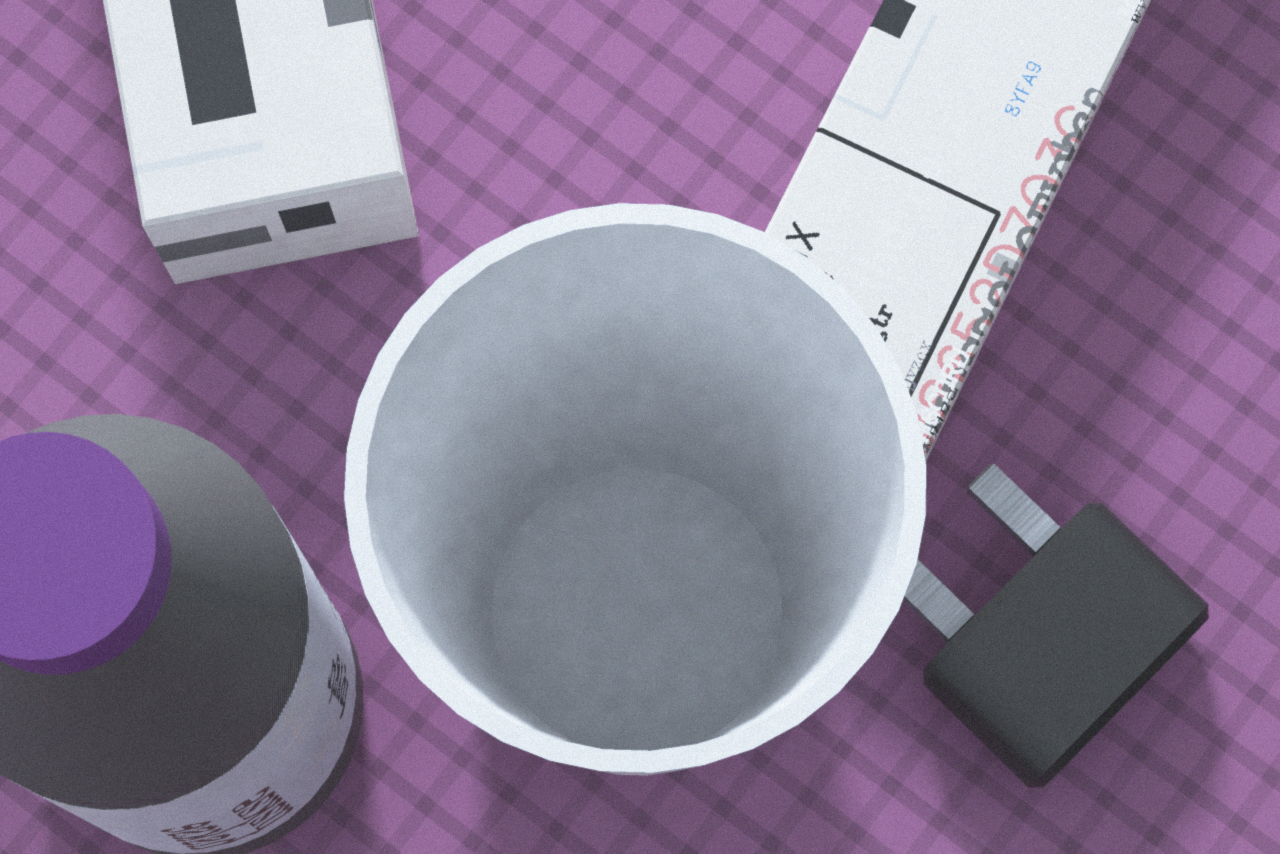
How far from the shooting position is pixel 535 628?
1.709ft

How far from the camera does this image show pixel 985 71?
0.512m

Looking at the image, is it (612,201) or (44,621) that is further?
(612,201)

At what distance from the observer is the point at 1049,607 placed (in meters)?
0.506

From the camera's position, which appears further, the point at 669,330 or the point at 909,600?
the point at 909,600

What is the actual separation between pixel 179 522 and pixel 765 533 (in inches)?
5.75

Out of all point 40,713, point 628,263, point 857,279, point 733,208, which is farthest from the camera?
point 733,208

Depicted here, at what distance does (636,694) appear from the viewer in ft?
1.700

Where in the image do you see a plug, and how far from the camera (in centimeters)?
[1054,632], 50.5 centimeters

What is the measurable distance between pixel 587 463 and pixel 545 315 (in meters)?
0.074

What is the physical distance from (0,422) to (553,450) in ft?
0.345

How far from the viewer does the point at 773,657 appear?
0.520 m

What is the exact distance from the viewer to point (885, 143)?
509 mm

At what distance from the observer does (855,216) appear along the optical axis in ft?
1.661

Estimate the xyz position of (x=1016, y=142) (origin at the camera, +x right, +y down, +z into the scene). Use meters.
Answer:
(0.065, -0.049, 0.509)

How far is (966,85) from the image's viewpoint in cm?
51.2

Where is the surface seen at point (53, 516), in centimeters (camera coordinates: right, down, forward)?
(-7.6, 1.2, 38.0)

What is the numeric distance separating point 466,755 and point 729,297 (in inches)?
4.65
